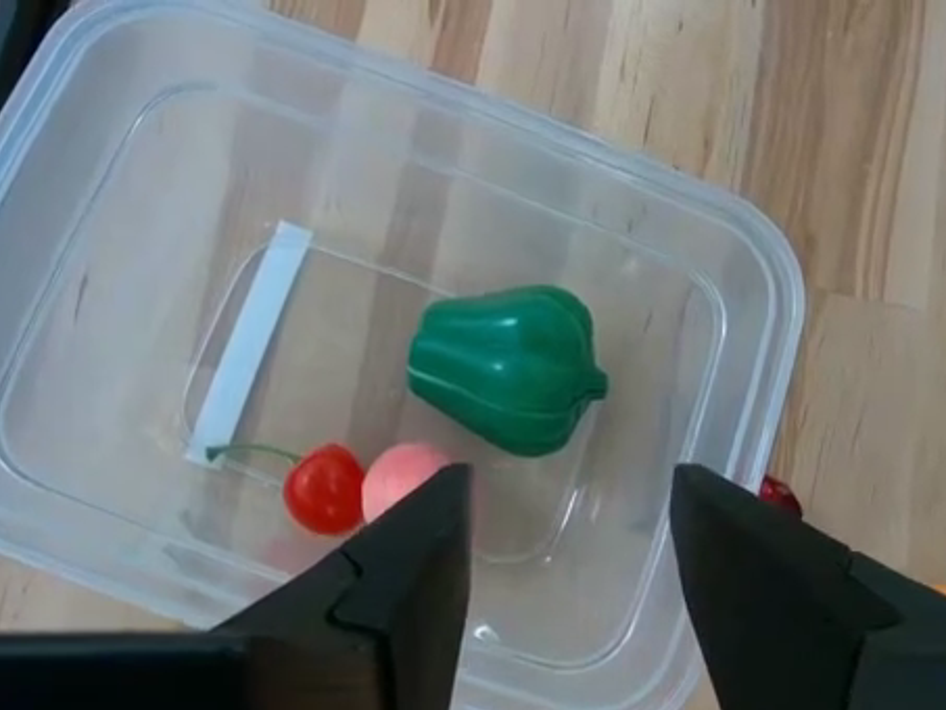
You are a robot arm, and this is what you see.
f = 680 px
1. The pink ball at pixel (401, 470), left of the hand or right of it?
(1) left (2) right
1
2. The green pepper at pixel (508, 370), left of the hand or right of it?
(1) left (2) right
1
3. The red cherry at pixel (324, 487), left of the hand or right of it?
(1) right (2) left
2
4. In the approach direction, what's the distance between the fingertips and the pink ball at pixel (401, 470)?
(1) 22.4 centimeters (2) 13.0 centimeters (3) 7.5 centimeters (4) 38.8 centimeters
3
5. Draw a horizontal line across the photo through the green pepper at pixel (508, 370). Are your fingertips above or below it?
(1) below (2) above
1
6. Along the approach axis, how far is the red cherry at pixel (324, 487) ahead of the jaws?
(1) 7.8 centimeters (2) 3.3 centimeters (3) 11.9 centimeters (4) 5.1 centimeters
1
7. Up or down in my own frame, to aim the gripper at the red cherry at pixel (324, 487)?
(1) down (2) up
1
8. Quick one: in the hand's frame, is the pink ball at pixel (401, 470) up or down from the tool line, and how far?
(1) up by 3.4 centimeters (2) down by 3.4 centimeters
2
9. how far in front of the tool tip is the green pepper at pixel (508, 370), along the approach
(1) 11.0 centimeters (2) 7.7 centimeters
2
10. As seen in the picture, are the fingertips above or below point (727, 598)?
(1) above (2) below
1
